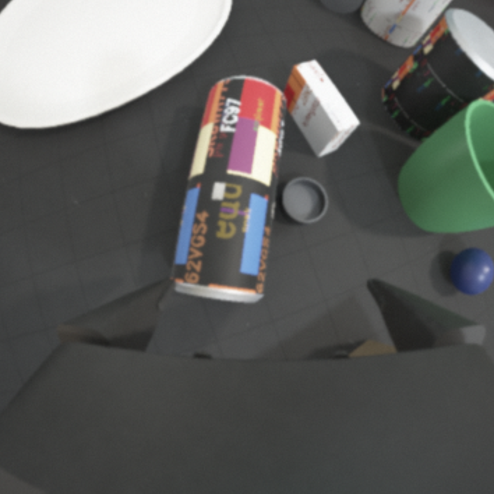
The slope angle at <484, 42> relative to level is 0°.
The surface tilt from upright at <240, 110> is 83°.
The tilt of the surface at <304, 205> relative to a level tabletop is 0°.
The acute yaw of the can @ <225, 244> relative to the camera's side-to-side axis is 82°.
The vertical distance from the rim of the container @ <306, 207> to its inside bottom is 1.0 centimetres.
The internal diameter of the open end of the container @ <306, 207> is 2.9 centimetres.
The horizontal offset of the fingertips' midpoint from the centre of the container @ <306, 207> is 6.6 centimetres.
